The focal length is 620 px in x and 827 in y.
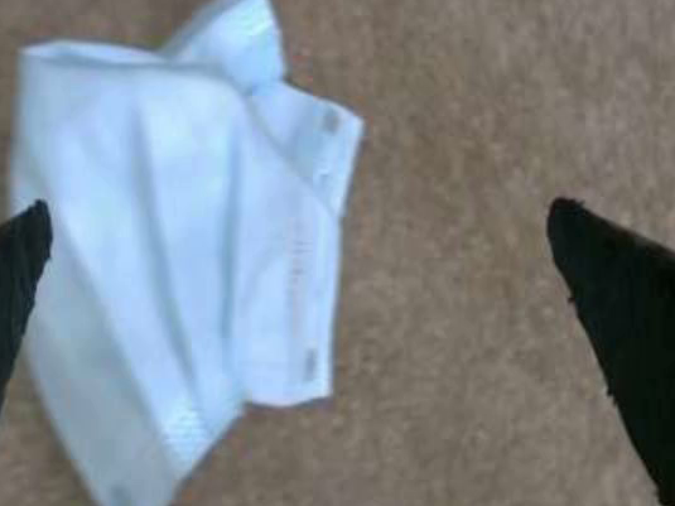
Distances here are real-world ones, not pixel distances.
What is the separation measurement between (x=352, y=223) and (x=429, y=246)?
2.7 cm

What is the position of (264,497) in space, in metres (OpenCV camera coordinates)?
(-0.022, 0.053, 0.180)

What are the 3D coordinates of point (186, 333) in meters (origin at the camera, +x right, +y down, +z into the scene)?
(-0.039, 0.015, 0.155)

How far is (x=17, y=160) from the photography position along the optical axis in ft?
0.504

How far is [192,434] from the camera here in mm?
150

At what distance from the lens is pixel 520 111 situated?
0.237 m

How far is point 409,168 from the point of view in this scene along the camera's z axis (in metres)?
0.219

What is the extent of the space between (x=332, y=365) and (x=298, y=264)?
36mm

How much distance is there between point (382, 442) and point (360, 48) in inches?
4.09

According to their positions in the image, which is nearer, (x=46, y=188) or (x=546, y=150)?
(x=46, y=188)

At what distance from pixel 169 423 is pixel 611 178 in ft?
0.570

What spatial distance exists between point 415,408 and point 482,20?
11.6 cm

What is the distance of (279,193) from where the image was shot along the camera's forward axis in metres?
0.169

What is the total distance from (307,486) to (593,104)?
153mm

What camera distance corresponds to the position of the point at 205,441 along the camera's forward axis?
0.498ft

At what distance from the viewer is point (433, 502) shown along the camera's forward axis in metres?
0.193

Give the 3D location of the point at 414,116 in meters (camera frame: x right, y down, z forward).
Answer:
(0.026, -0.036, 0.224)

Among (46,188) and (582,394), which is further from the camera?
(582,394)

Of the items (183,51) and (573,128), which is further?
(573,128)

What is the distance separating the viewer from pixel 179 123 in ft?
0.524

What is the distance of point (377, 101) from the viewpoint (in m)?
0.222
